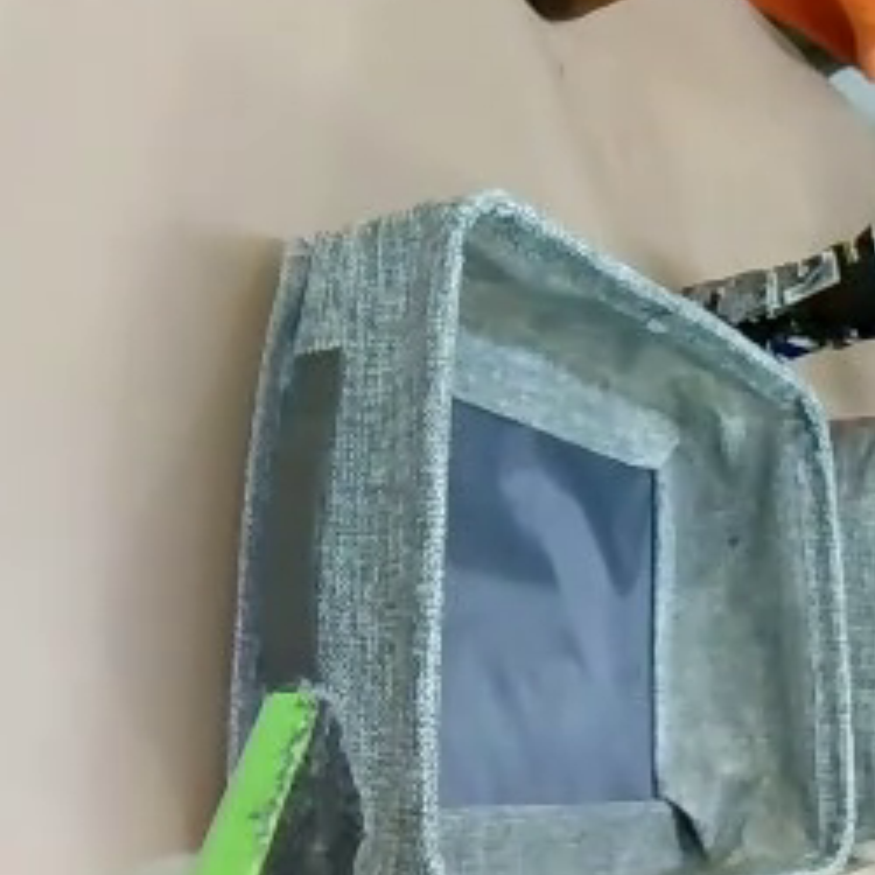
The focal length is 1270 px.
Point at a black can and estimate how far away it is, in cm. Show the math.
Position in the image: (869, 288)
Edges: (801, 259), (833, 348)
Apparent span = sqrt((833 - 801)^2 + (348 - 259)^2) = 95 px
Actual span ≈ 4.6 cm
Distance = focal length * actual span / apparent span = 1270 * 4.6 / 95 = 61.5 cm
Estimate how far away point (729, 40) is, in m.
0.80
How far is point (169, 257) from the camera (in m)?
0.41
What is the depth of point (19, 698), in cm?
33.6
